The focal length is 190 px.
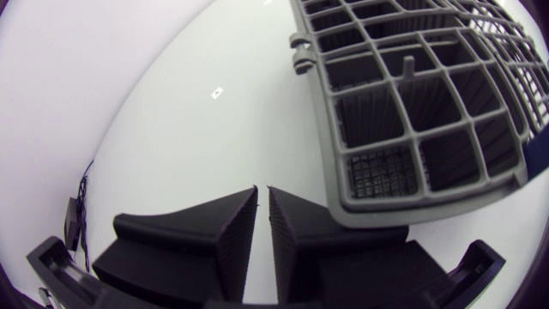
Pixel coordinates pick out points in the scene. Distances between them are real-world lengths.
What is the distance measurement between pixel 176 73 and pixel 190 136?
191mm

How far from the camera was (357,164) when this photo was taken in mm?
152

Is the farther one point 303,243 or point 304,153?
point 304,153

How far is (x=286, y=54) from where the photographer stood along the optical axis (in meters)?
0.241

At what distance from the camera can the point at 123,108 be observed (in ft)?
1.527

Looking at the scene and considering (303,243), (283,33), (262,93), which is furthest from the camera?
(283,33)

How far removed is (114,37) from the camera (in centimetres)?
36.2

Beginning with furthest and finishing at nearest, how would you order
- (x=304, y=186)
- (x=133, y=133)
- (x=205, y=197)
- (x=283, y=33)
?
1. (x=133, y=133)
2. (x=283, y=33)
3. (x=205, y=197)
4. (x=304, y=186)

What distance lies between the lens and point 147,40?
1.438 feet

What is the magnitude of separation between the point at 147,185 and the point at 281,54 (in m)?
0.290

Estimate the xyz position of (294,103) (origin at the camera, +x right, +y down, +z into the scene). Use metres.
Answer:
(0.030, -0.039, 0.205)

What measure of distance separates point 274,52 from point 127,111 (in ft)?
1.459

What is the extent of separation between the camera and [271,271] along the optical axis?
147mm

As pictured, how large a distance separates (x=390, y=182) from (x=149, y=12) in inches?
25.27

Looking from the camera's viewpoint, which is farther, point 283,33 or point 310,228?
point 283,33

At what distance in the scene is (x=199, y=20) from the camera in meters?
0.449

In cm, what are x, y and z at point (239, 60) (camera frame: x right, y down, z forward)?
(-4.1, -12.2, 27.9)

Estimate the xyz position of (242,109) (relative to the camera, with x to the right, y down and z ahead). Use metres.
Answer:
(-0.030, -0.037, 0.235)

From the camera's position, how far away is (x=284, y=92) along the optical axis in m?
0.217

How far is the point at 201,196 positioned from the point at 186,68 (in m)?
0.267

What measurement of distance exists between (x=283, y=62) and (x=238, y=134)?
10.9 cm

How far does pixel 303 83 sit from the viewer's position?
21.0 cm

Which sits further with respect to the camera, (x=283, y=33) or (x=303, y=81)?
(x=283, y=33)
